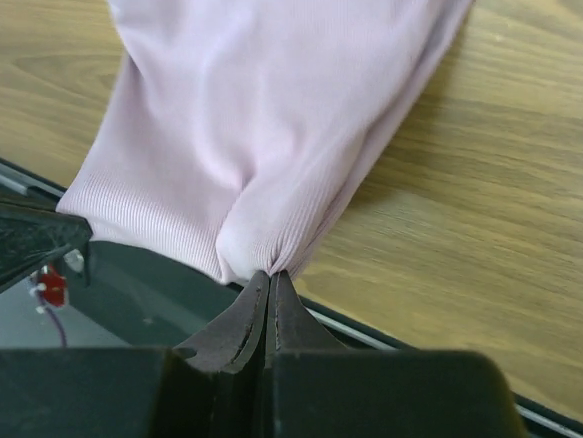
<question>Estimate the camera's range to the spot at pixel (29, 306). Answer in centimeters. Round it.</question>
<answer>48 centimeters</answer>
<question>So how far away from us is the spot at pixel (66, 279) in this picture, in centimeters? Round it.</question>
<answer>41 centimeters</answer>
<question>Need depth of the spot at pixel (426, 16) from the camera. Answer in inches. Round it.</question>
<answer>7 inches</answer>
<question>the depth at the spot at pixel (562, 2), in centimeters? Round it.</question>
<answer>16 centimeters</answer>
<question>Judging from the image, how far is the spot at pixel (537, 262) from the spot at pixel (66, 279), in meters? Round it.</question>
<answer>0.43 meters</answer>
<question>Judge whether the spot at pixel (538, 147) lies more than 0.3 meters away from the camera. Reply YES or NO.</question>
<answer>NO</answer>
